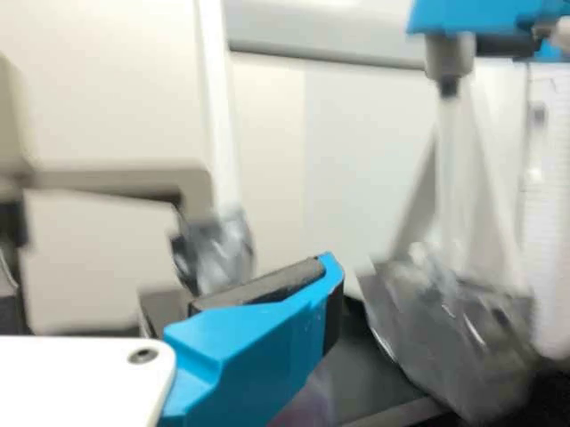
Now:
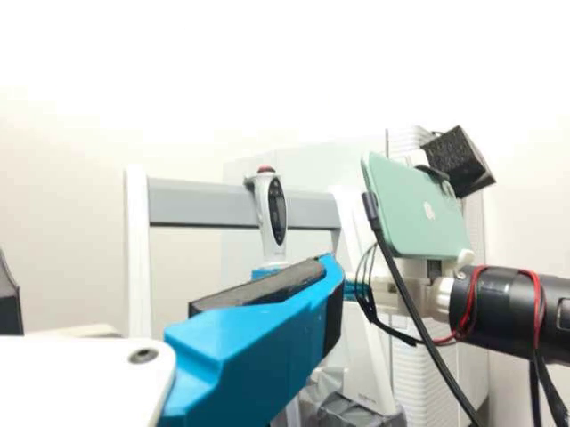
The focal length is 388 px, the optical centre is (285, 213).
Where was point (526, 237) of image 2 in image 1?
out of view
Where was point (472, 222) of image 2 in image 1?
out of view
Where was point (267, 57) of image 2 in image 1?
out of view
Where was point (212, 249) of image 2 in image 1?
[293, 141]
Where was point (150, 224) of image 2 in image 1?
[229, 48]
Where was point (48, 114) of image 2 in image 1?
out of view
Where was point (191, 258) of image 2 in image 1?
[272, 149]
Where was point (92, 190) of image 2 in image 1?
[169, 72]
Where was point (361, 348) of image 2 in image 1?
[482, 215]
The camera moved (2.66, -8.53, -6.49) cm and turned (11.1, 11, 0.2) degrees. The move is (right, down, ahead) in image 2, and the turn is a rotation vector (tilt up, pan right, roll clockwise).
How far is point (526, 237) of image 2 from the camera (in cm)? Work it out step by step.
Match in image 1: out of view, so can't triangulate
Depth by eye ≈ 70.8 cm
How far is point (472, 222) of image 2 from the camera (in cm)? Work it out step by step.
Match in image 1: out of view, so can't triangulate
Depth by eye ≈ 68.8 cm
